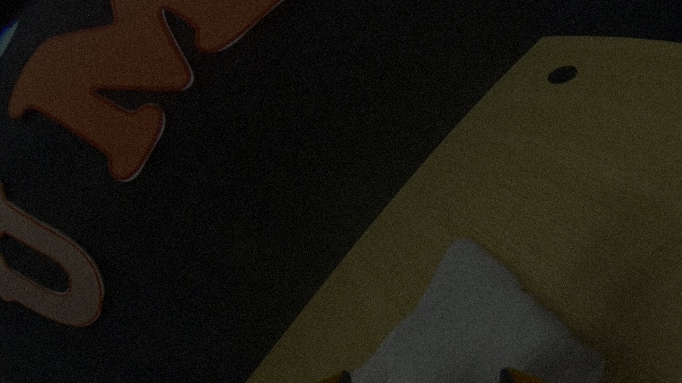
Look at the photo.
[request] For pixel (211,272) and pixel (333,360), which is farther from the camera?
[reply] pixel (211,272)
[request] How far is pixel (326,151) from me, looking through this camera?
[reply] 48.4 centimetres
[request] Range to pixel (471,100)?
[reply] 53.3 centimetres
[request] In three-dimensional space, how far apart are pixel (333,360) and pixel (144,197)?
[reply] 38.2 centimetres
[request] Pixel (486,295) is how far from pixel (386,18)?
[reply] 43.3 centimetres
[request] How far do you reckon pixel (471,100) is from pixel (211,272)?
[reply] 54.9 centimetres
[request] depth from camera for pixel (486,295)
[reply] 27.6 centimetres
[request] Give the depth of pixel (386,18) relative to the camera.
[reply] 41.5 centimetres
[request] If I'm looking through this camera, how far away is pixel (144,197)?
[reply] 40.1 centimetres
